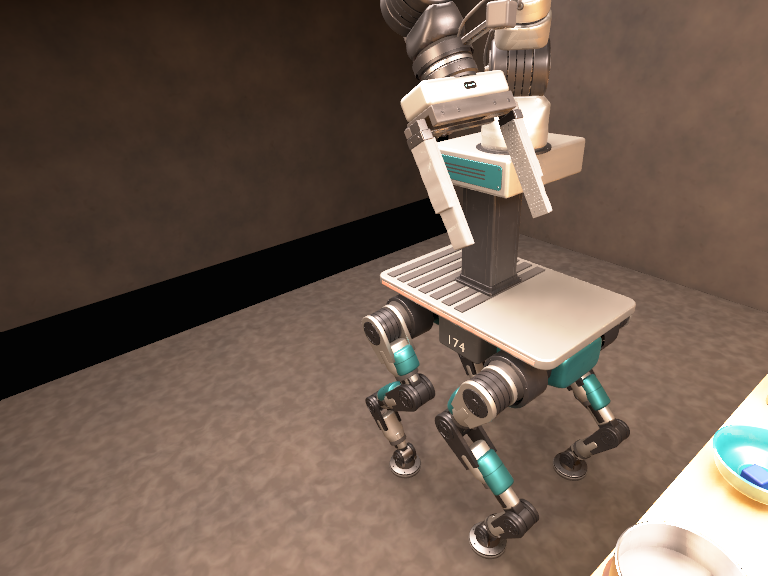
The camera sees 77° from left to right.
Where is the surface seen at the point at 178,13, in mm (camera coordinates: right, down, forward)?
(-1035, -1383, 2448)

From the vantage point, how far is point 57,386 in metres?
2.023

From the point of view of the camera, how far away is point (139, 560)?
132.0 cm

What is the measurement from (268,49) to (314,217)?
1.066 meters

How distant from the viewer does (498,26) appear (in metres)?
0.484

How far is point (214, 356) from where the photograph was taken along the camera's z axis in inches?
84.66

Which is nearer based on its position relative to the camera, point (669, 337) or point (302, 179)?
point (669, 337)

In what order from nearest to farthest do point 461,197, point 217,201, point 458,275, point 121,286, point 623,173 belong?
point 458,275 → point 623,173 → point 121,286 → point 217,201 → point 461,197

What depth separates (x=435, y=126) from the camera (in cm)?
52.8

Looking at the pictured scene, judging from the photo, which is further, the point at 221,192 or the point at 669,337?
the point at 221,192

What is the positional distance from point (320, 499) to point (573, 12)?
2.524 m

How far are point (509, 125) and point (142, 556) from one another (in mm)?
1442

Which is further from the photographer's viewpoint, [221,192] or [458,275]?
[221,192]

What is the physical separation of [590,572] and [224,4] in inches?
115.05

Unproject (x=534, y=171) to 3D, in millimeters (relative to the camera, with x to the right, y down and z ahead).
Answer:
(181, -140, 585)

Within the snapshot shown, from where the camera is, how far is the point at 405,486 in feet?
4.869

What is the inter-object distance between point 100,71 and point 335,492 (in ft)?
7.301

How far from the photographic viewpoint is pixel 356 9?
303.0 cm

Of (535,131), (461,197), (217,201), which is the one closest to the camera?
(535,131)

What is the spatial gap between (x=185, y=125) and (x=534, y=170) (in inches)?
99.55

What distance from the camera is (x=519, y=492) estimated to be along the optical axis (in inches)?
56.78

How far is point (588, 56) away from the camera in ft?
8.067

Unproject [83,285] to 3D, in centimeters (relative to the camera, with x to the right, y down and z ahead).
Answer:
(-161.0, -1.3, 260.2)
